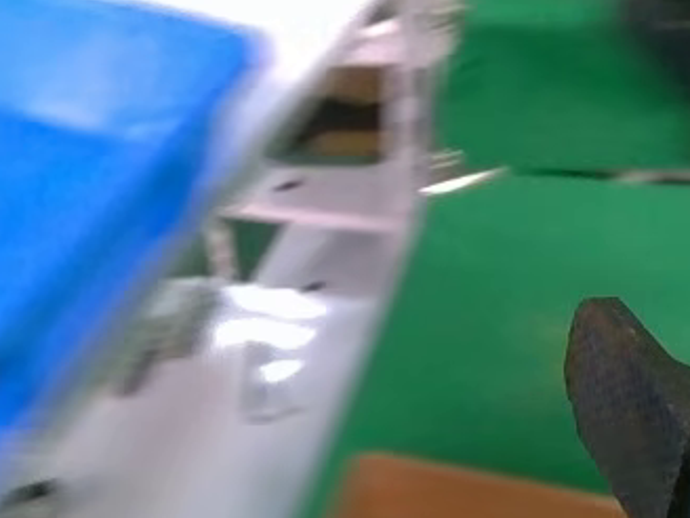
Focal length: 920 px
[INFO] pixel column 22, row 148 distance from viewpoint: 44.2cm
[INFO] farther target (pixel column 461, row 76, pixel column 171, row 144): pixel column 461, row 76
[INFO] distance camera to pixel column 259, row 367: 91.1cm
